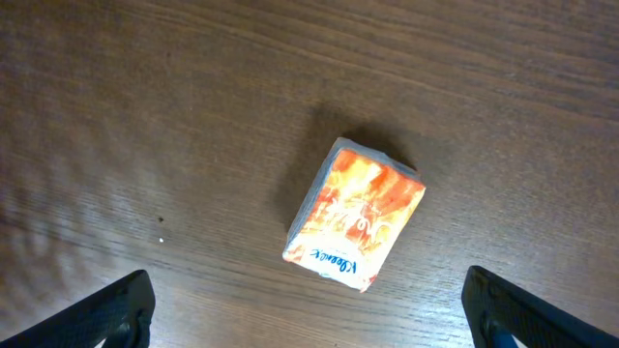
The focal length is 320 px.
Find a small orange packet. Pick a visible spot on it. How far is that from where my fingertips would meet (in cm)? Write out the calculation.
Where the fingertips would meet: at (307, 286), depth ~ 9.5 cm
Small orange packet: at (355, 215), depth ~ 16.9 cm
Ahead = object depth - fingertip depth = 16.9 - 9.5 = 7.4 cm
Right of the fingertips ~ 2.5 cm
Down from the fingertips ~ -1.2 cm
Straight-line distance = sqrt(ahead**2 + right**2 + down**2) = sqrt(7.4**2 + 2.5**2 + (-1.2)**2) = 7.9 cm
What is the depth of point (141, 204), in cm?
21.2
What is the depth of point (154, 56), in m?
0.181
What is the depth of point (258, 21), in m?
0.169
